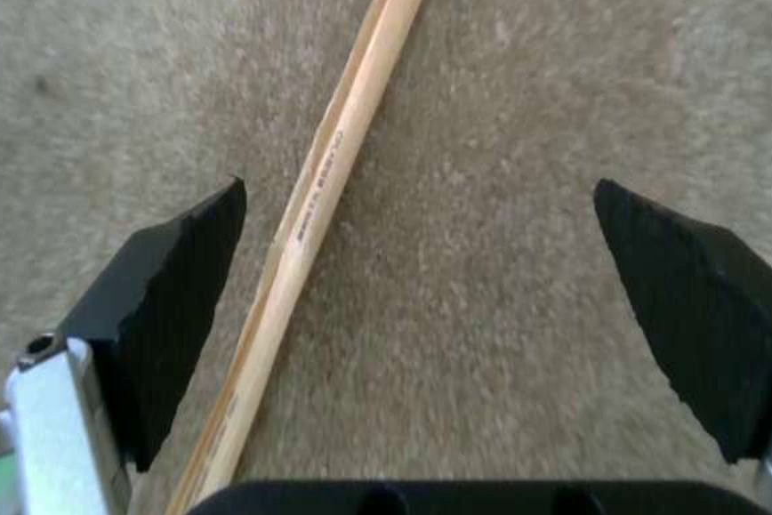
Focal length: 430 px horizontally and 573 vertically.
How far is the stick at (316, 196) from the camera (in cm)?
14.0
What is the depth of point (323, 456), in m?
0.138
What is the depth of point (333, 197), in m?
0.148
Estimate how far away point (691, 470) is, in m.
0.129
